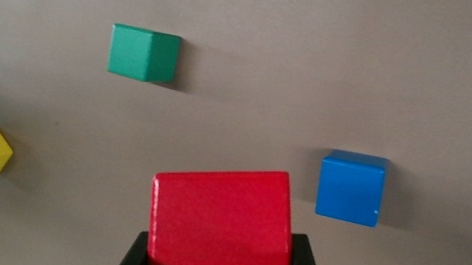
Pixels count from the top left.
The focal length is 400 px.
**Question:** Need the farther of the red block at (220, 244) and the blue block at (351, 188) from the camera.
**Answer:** Farther: the blue block

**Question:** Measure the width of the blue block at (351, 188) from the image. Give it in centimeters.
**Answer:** Close to 5.1cm.

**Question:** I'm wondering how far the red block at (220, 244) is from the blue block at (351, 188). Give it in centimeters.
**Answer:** It comes to 20.2cm.

